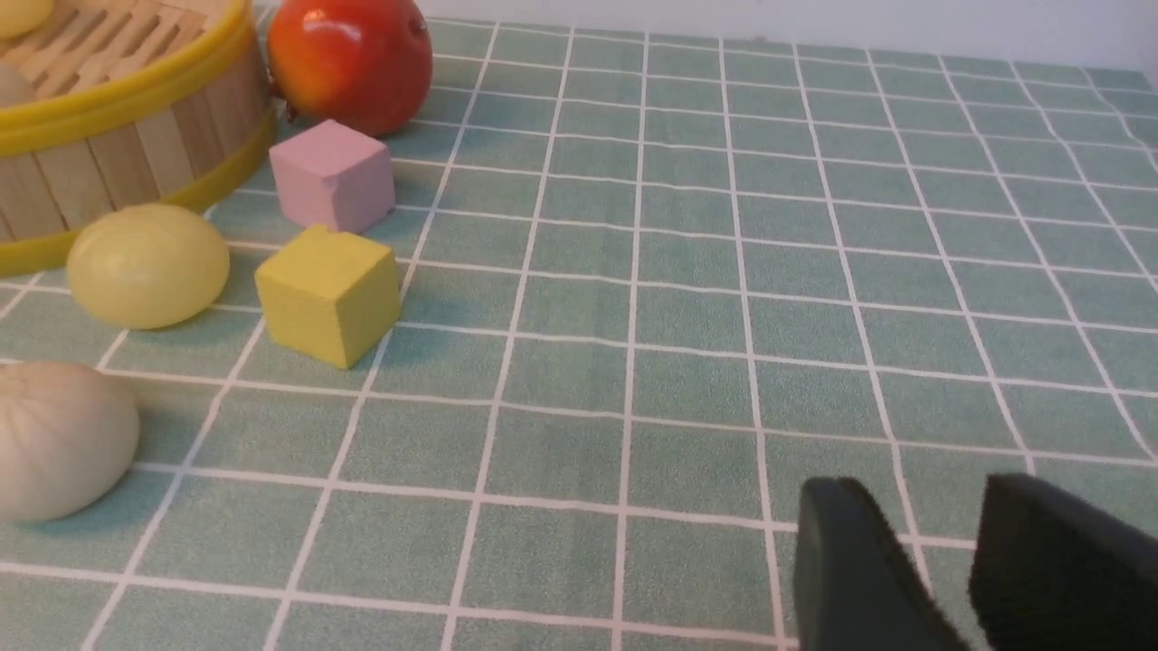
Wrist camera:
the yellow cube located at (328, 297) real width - 5 centimeters.
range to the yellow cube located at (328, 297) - 28 centimeters.
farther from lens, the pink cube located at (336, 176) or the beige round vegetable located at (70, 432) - The pink cube.
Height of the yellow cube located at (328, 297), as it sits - 4 centimeters.
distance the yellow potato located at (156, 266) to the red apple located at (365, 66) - 14 centimeters.
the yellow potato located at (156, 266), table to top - 4 centimeters.
